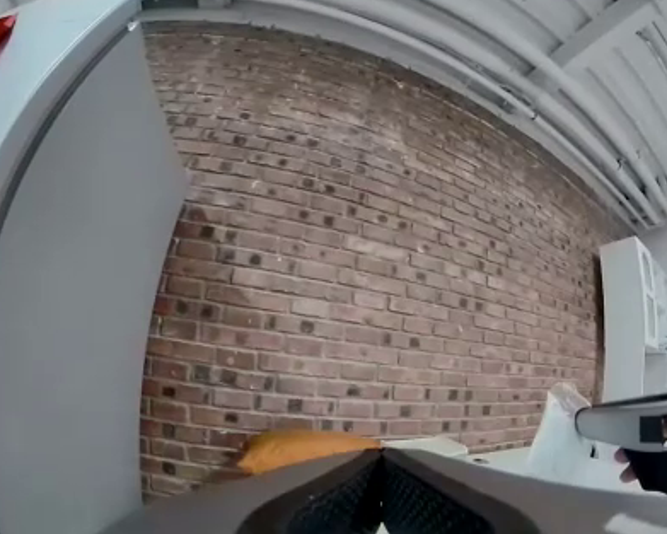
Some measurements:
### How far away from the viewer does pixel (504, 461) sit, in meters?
~0.623 m.

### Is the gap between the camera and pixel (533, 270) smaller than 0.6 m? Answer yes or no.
No.

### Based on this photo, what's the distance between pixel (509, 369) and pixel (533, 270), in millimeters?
~533 mm.

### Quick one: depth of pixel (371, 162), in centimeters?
~99.7 cm.

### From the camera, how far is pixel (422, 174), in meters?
~1.040 m.

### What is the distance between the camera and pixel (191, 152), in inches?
~34.1 in.

